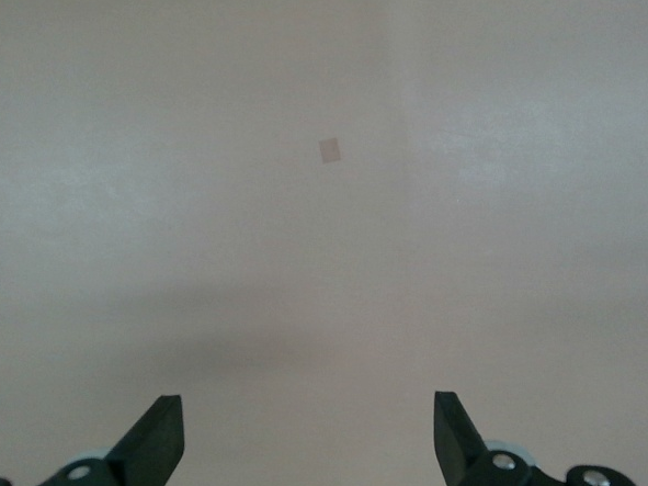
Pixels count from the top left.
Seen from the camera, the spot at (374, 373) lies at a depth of 56.9 centimeters.
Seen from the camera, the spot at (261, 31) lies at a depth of 54.2 centimeters.
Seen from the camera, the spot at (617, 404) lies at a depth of 55.5 centimeters.
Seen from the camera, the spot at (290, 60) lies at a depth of 54.3 centimeters.
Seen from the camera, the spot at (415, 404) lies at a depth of 56.9 centimeters.
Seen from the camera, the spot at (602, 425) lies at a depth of 55.8 centimeters.
